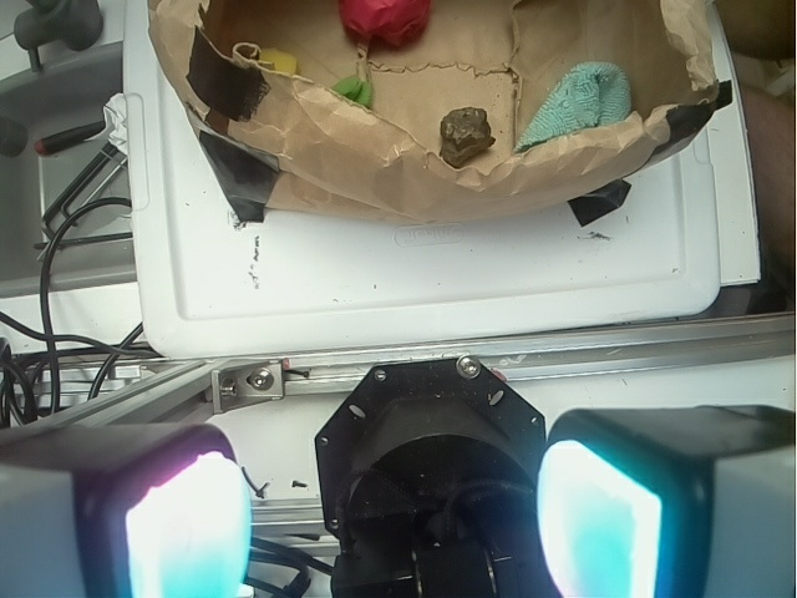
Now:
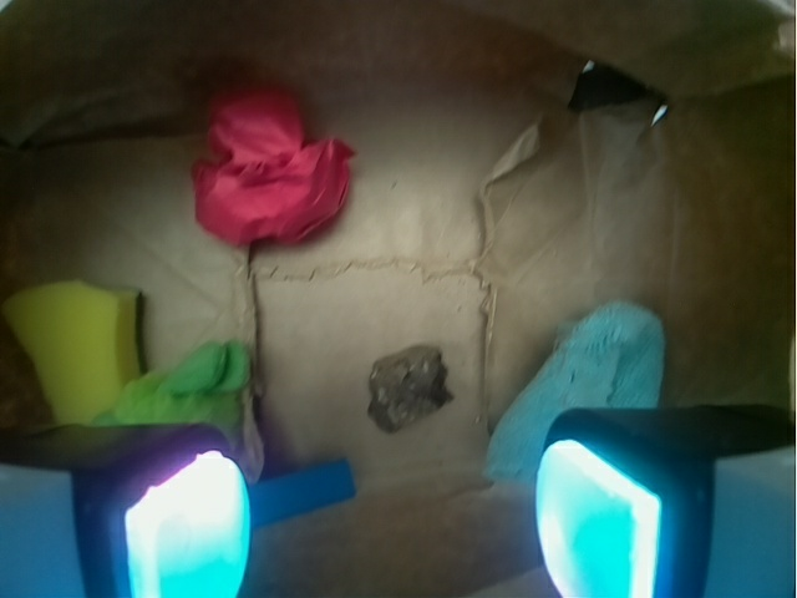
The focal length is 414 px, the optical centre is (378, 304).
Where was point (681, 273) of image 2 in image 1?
[637, 55]
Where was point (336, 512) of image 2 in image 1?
hidden
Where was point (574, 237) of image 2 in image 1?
[574, 50]
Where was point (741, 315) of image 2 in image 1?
[666, 57]
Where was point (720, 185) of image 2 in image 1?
out of view
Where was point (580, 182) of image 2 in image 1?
[577, 16]
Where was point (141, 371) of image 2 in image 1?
hidden
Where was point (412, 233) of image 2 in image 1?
[468, 46]
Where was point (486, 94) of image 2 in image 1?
out of view
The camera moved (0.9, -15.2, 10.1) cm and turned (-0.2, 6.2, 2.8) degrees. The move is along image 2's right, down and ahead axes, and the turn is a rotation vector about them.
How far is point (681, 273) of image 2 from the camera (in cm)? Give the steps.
In image 1: (637, 55)
Lens distortion: too large to triangulate
Depth by eye ≈ 15.6 cm
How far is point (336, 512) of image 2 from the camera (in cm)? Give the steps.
In image 1: hidden, so can't triangulate
Depth by eye ≈ 17.5 cm
